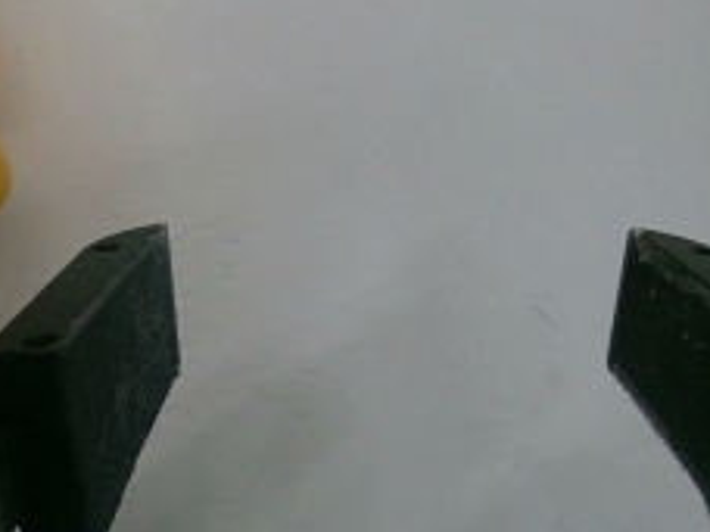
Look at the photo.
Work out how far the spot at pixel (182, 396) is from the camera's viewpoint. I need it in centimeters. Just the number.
14
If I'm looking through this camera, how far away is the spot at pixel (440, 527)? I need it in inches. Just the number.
5
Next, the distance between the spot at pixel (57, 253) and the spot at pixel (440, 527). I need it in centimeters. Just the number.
10
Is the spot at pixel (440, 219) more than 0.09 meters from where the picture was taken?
yes
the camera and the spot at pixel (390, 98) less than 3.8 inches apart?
no
